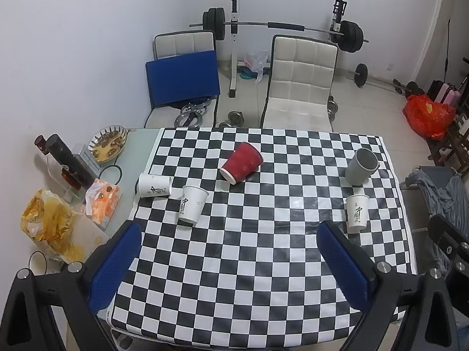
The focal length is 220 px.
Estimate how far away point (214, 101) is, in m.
1.34
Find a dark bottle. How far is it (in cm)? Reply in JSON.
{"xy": [56, 146], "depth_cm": 44.1}
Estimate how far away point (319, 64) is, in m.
1.12
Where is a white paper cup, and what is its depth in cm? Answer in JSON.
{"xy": [357, 203], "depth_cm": 51.1}
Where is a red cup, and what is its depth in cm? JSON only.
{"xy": [246, 159], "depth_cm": 60.9}
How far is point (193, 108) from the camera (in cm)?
130.2
